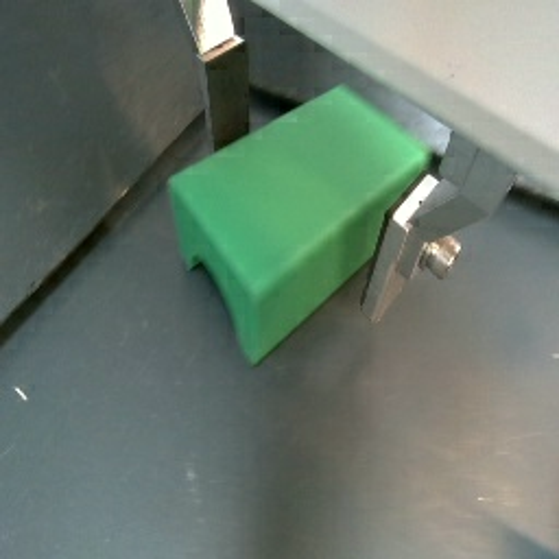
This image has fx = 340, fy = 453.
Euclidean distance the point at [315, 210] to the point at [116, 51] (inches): 5.0
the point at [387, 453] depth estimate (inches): 4.8
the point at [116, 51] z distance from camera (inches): 6.9
